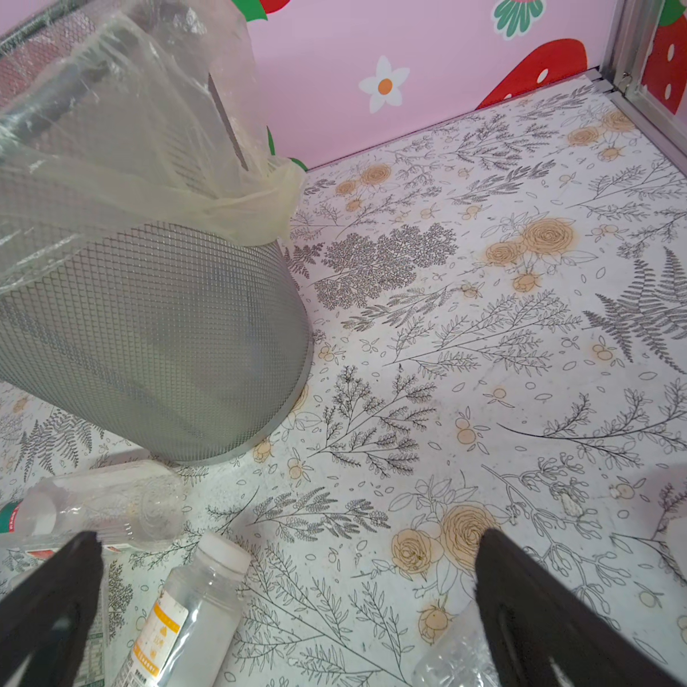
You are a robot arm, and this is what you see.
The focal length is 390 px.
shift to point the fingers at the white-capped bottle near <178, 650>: left: 2.8 inches, then down: 7.3 inches
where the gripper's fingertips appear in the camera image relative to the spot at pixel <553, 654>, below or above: above
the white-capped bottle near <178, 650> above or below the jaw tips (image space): below
